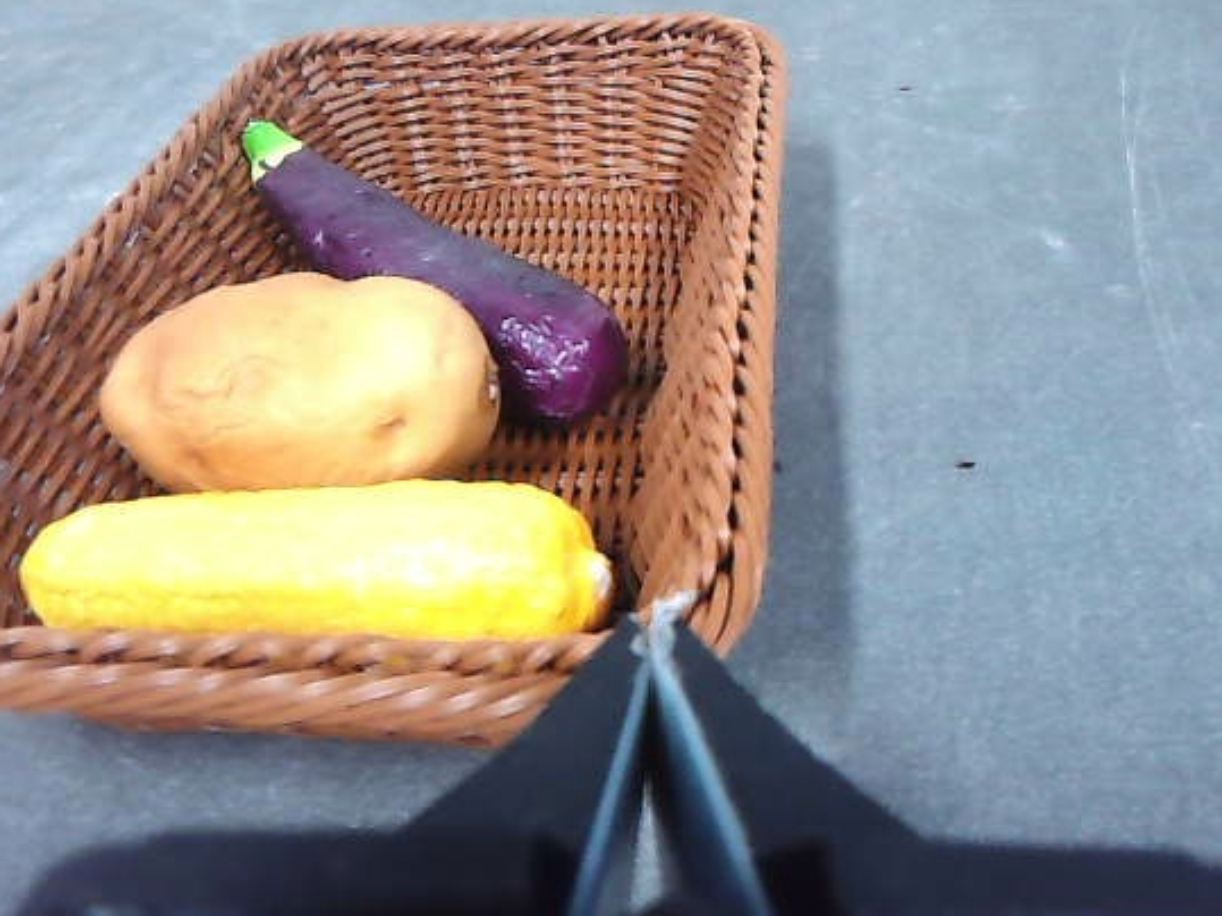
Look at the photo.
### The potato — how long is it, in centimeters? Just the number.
9.1

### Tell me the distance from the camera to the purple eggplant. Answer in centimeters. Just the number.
26.2

